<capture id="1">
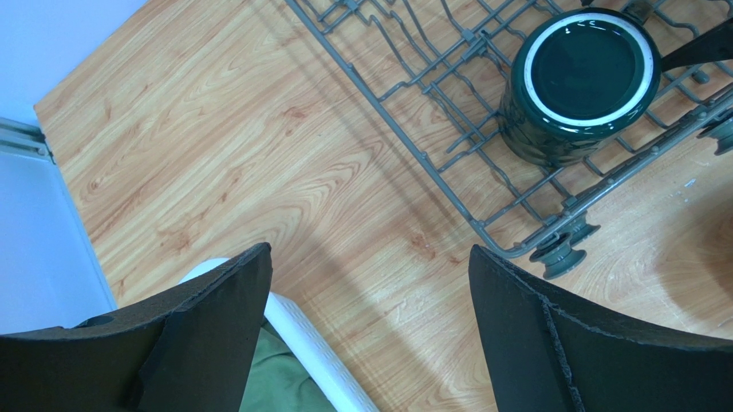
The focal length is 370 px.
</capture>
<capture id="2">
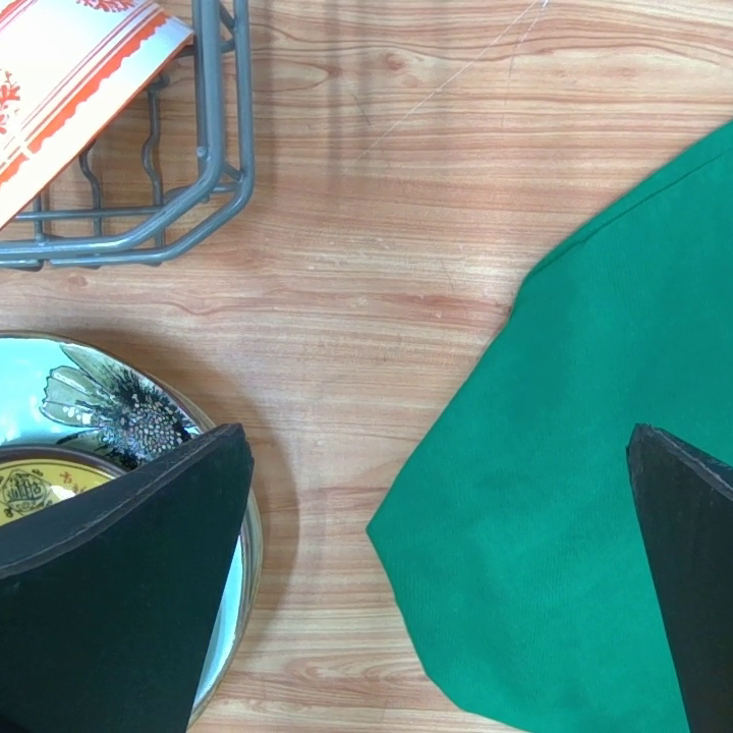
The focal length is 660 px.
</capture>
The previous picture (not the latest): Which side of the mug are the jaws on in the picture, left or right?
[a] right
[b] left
b
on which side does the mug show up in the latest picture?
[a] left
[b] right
a
